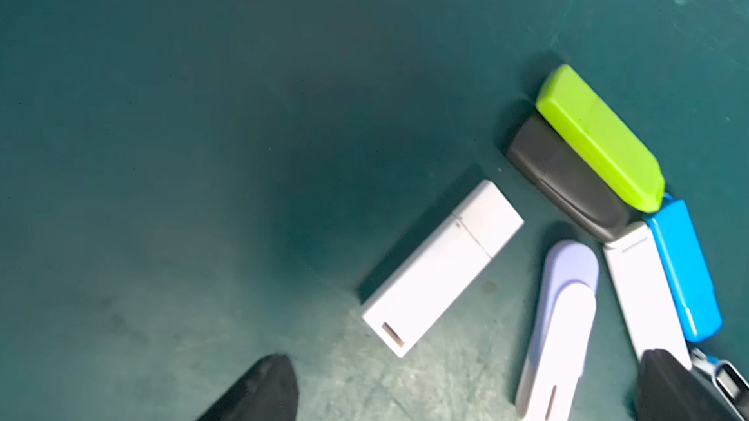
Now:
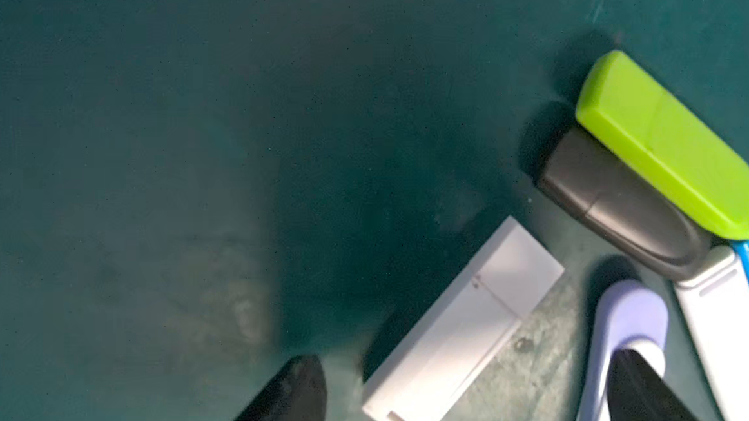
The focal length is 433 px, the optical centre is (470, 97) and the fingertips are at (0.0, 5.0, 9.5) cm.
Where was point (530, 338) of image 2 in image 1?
[494, 282]
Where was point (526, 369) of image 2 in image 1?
[489, 308]
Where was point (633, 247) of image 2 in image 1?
[573, 210]
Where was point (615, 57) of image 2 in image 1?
[565, 68]
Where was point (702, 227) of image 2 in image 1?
[622, 200]
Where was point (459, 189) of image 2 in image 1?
[448, 153]
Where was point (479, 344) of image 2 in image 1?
[458, 276]
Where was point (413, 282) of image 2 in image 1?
[409, 223]
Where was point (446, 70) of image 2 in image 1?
[446, 66]
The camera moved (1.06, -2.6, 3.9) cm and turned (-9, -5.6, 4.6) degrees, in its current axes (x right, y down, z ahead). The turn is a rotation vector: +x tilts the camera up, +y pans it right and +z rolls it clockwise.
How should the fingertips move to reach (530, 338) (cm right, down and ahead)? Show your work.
Same point in image 1: (494, 282)
Lens distortion: small
Corrected for the turn = (494, 282) rotated by (9, 5.6, -4.6) degrees = (546, 204)
Disparity in y = 204 − 338 = -134 px
Pixels from centre = 204 − 97 = 107 px
Depth = (focal length × move down − pixels from centre × move ahead) / disparity = (433 × (-2.6) − 107 × 3.9) / (-134) = (-1125.8 − 417.3) / (-134) = -1543.1 / (-134) = 11.5 cm
Right of the camera ≈ 1.6 cm
Down from the camera ≈ 5.9 cm
From the fingertips = (right, down, depth) − fingertips = (1.6, 5.9, 11.5) − (0.0, 5.0, 9.5) = (1.6, 0.9, 2.0) cm
Would the fingertips close on that exact spot? no
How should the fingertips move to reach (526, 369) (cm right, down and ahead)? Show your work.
Same point in image 1: (489, 308)
Lens distortion: small
Corrected for the turn = (489, 308) rotated by (9, 5.6, -4.6) degrees = (543, 227)
Disparity in y = 227 − 369 = -142 px
Pixels from centre = 227 − 97 = 130 px
Depth = (focal length × move down − pixels from centre × move ahead) / disparity = (433 × (-2.6) − 130 × 3.9) / (-142) = (-1125.8 − 507) / (-142) = -1632.8 / (-142) = 11.5 cm
Right of the camera ≈ 1.5 cm
Down from the camera ≈ 6.7 cm
From the fingertips = (right, down, depth) − fingertips = (1.5, 6.7, 11.5) − (0.0, 5.0, 9.5) = (1.5, 1.7, 2.0) cm
Would the fingertips close on that exact spot? no
